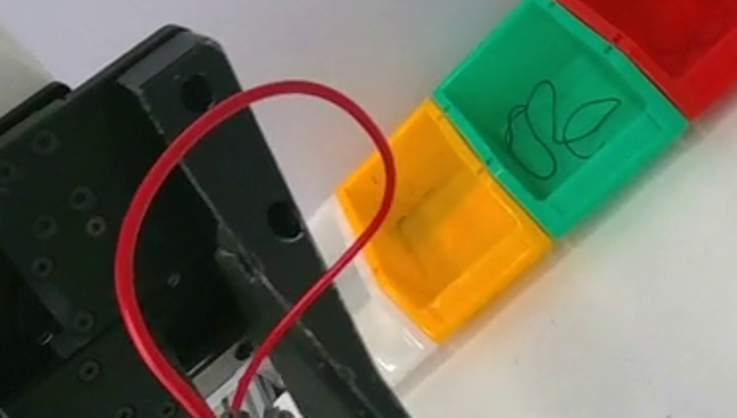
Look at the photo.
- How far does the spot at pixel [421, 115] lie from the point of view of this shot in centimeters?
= 75.9
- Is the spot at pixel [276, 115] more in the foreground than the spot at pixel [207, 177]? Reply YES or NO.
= NO
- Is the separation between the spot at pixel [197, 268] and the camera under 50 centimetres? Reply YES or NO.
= YES
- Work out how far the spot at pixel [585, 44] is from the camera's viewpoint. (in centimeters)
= 71.1
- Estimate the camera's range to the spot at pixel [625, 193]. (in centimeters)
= 66.9
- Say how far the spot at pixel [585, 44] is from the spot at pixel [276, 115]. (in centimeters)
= 25.6
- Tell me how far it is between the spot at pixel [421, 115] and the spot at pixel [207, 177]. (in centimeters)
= 59.2
